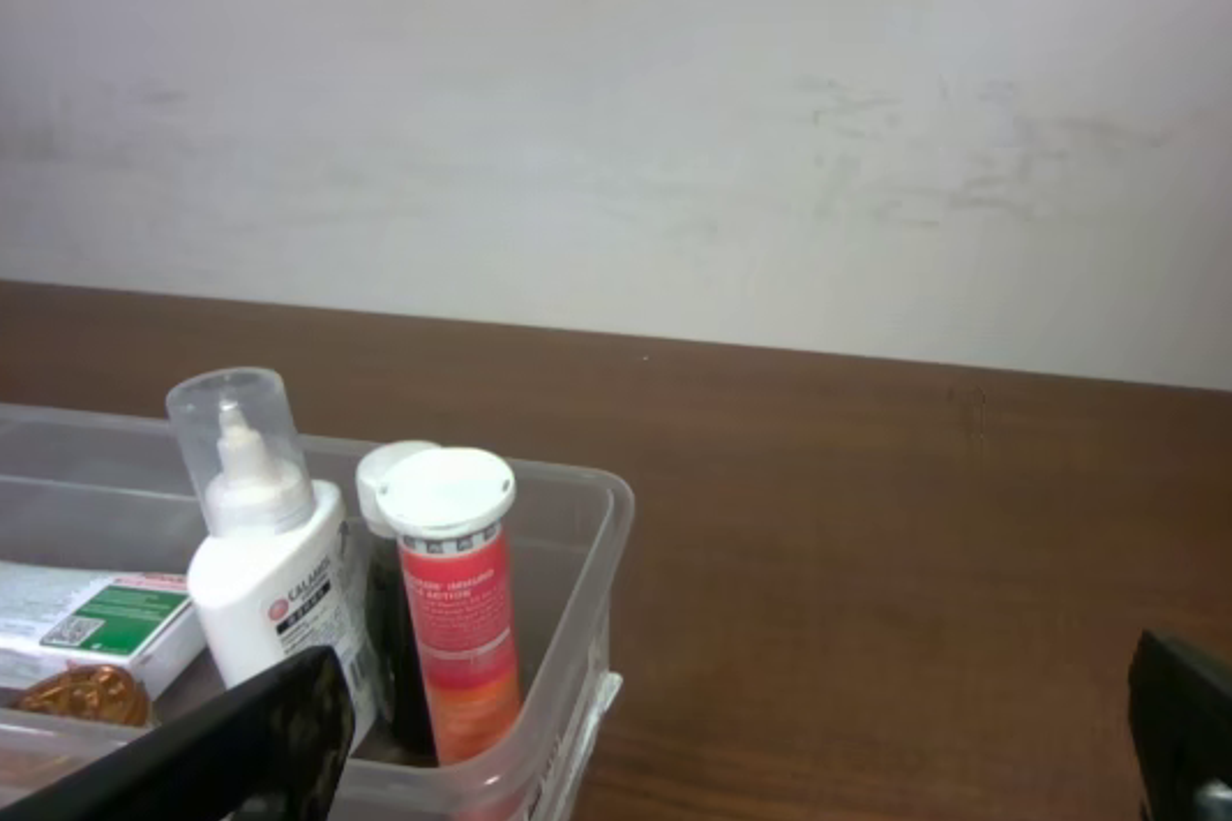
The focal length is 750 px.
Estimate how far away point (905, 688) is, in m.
0.316
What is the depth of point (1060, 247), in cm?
56.6
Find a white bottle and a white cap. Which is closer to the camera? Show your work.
White bottle: at (268, 580), depth ~ 22.5 cm
White cap: at (448, 492), depth ~ 19.0 cm
Comparison: 19.0 < 22.5
Answer: white cap
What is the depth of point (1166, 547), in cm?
41.1
